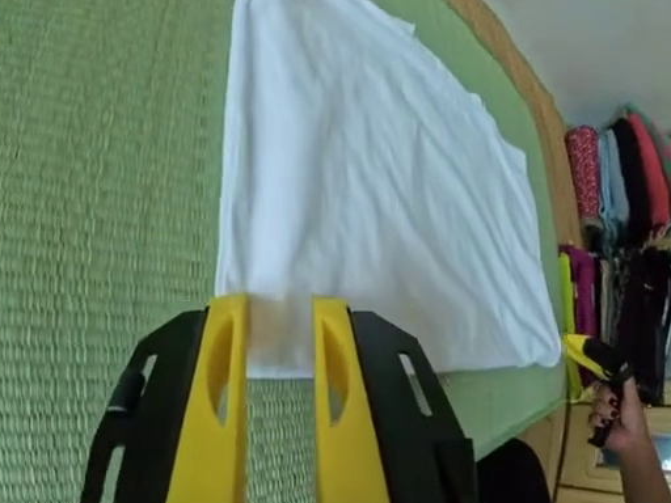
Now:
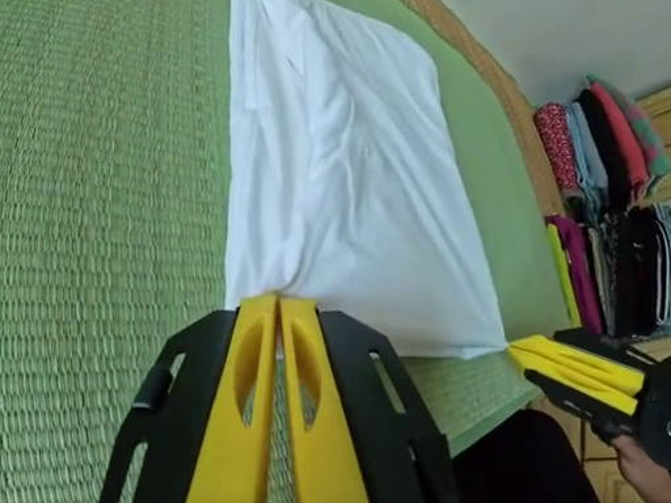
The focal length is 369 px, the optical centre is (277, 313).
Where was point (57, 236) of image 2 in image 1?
[38, 239]
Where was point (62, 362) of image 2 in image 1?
[34, 367]
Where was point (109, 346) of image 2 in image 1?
[82, 354]
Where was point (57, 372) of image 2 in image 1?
[28, 378]
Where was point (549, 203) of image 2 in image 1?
[566, 229]
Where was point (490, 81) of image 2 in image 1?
[526, 95]
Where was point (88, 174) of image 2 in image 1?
[76, 173]
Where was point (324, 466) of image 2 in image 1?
moved
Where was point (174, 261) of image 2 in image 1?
[157, 271]
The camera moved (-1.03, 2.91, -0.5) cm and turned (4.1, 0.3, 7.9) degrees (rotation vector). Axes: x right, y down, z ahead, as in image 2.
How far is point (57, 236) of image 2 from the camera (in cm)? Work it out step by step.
In image 1: (38, 239)
Lens distortion: too large to triangulate
Depth ≈ 15.7 cm
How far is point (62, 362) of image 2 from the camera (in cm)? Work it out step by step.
In image 1: (34, 367)
Lens distortion: too large to triangulate
Depth ≈ 14.7 cm
